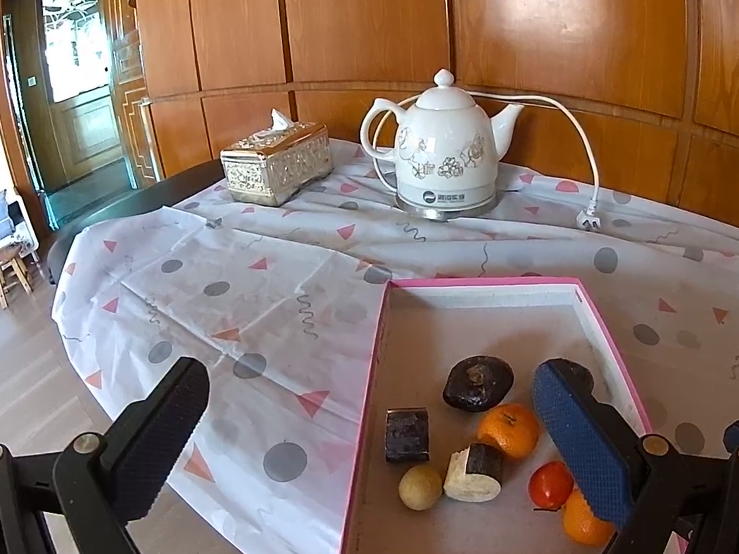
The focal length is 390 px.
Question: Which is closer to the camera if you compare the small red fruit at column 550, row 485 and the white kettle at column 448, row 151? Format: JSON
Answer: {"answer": "small red fruit"}

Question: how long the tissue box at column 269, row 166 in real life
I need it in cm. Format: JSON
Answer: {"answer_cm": 19.0}

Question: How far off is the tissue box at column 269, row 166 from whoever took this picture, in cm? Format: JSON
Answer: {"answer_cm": 58.0}

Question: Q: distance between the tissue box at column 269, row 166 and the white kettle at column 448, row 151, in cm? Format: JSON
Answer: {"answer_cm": 27.4}

